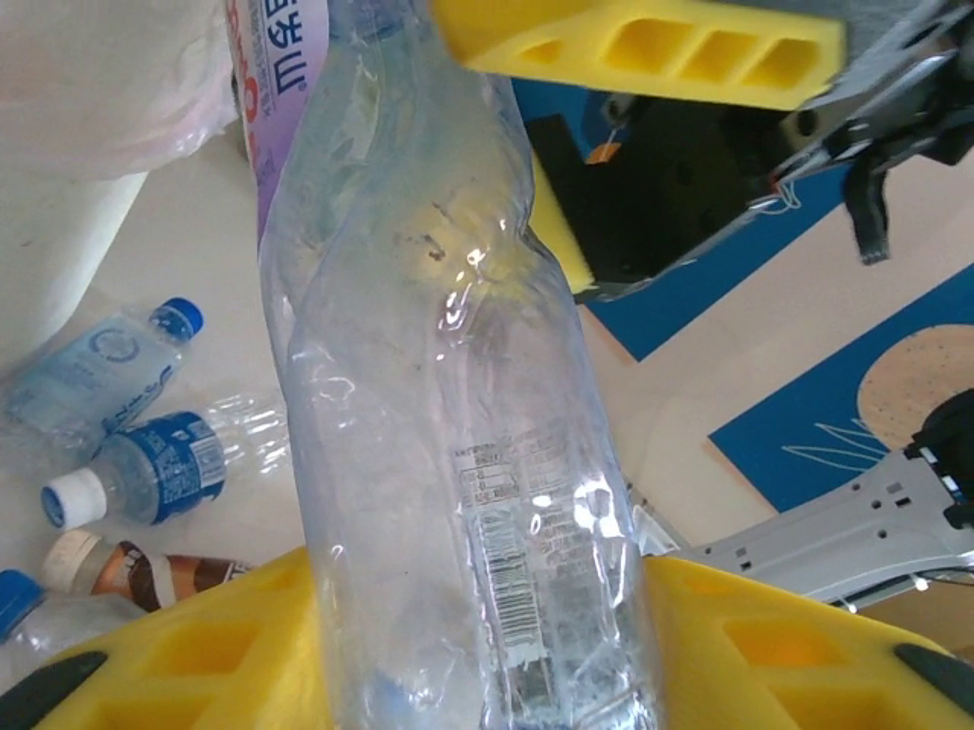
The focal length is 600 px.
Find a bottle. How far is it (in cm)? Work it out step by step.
Pixel: (154, 470)
Edges: (149, 422), (180, 513)
Apparent span = √((180 − 149)² + (513 − 422)²) = 96 px
Physical span ≈ 5.9 cm
Depth = focal length × physical span / apparent span = 600 × 5.9 / 96 = 36.9 cm
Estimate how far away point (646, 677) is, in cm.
7.3
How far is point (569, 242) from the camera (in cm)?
18.8
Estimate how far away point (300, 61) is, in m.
0.09
